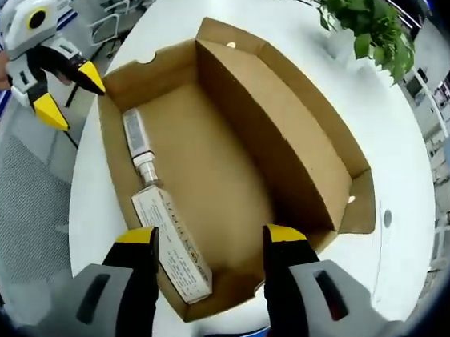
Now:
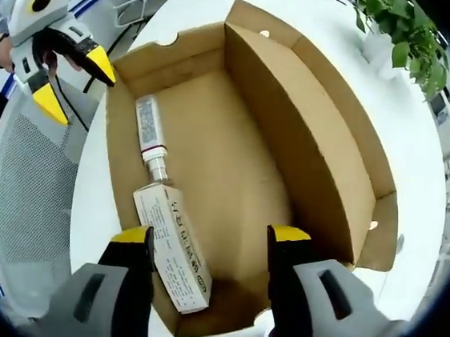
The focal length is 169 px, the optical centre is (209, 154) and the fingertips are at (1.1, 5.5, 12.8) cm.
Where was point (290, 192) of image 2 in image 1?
[269, 182]
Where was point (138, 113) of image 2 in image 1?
[125, 124]
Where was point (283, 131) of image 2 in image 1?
[255, 131]
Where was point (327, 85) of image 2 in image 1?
[290, 83]
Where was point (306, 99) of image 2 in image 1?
[270, 100]
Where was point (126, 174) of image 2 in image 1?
[122, 177]
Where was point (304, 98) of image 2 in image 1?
[269, 99]
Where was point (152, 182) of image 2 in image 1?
[147, 186]
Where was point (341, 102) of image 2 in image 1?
[306, 97]
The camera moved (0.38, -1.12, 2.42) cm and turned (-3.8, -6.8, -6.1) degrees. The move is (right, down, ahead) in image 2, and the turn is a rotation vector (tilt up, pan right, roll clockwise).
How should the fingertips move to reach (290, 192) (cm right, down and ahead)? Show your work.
Same point in image 1: (269, 182)
Lens distortion: too large to triangulate
Estimated depth: about 17.1 cm
Right of the camera: about 9.0 cm
Down from the camera: about 4.3 cm
From the fingertips = (right, down, depth) - fingertips = (9.0, 4.3, 17.1) - (1.1, 5.5, 12.8) = (7.9, -1.2, 4.3) cm
If I closed now, would that point be between the fingertips? no
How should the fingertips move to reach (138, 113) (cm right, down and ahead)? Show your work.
Same point in image 1: (125, 124)
Lens distortion: too large to triangulate
Estimated depth: about 19.6 cm
Right of the camera: about -9.1 cm
Down from the camera: about -5.2 cm
From the fingertips = (right, down, depth) - fingertips = (-9.1, -5.2, 19.6) - (1.1, 5.5, 12.8) = (-10.2, -10.7, 6.8) cm
If I closed now, would that point be between the fingertips? no
